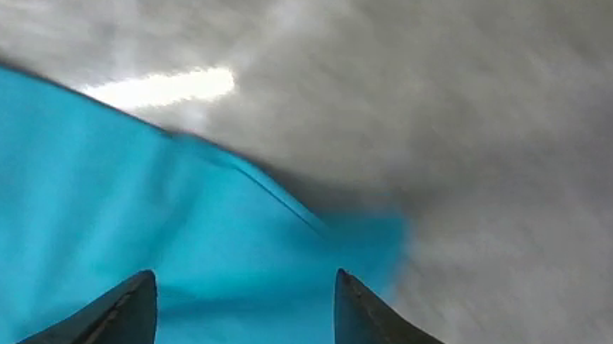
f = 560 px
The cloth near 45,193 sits 122 mm from the gripper's fingertips.
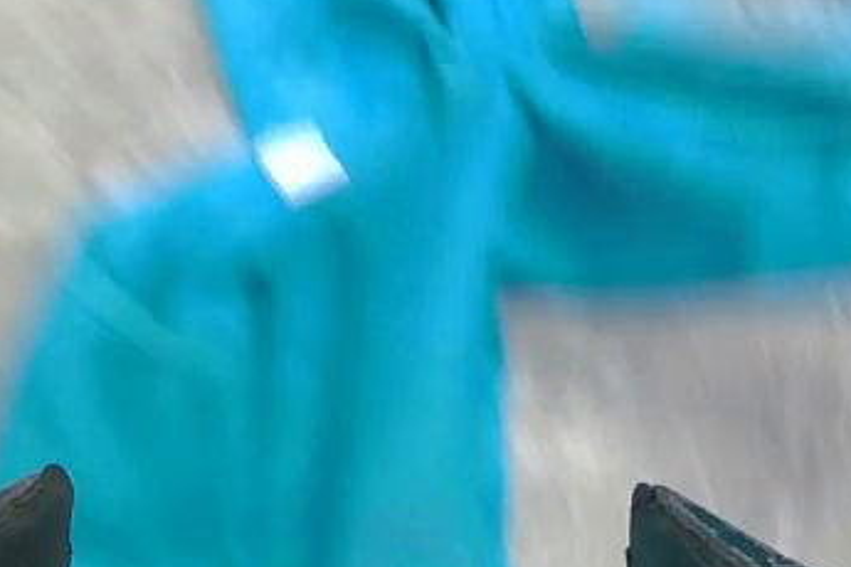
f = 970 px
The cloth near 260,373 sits 189 mm from the gripper's fingertips.
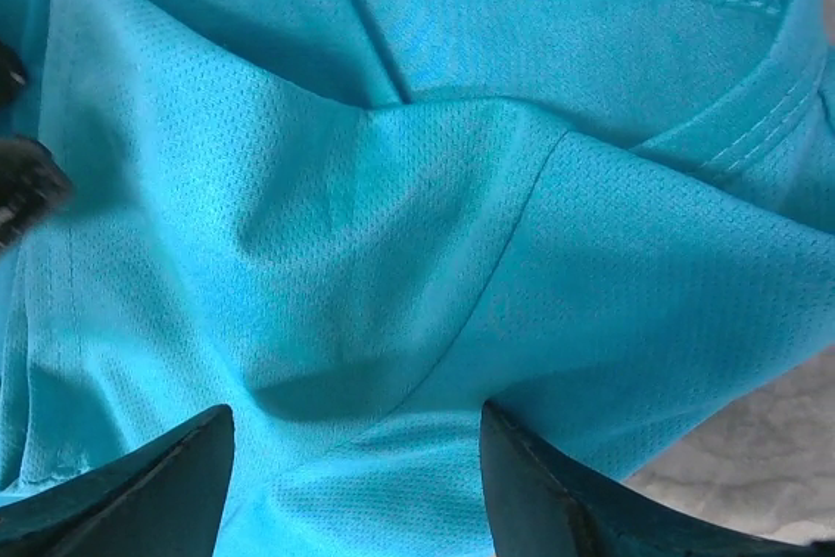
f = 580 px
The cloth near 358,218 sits 51 mm from the gripper's fingertips.
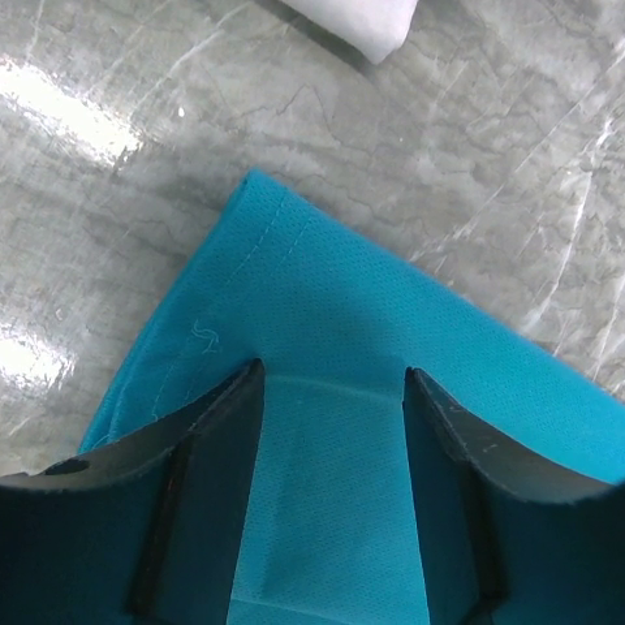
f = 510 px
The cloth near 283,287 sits 30 mm from the gripper's fingertips.
